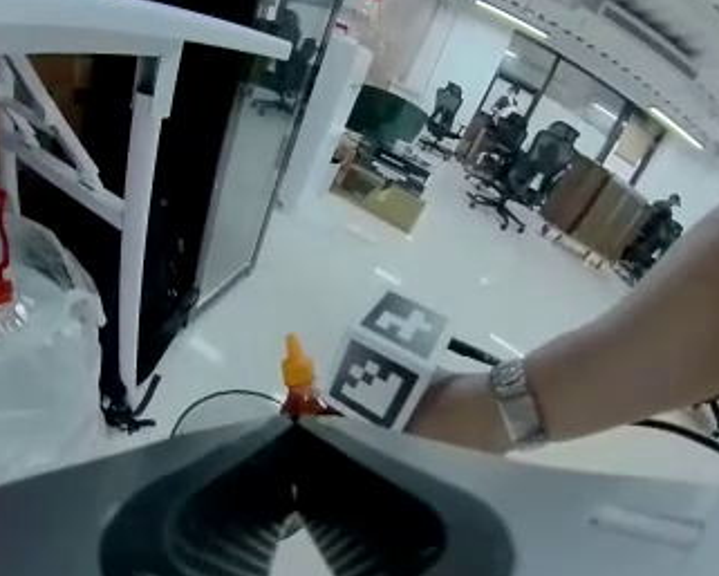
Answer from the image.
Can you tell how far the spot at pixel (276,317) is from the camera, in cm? It's about 104.1 cm away.
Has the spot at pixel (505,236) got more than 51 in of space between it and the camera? Yes.
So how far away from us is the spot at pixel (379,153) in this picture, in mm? Roughly 1895 mm from the viewpoint.
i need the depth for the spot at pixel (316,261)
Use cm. Close to 138.3 cm.
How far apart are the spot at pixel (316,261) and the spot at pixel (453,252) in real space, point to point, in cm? They're about 114.4 cm apart.
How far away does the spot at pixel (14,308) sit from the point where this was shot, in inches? Its depth is about 8.7 in.
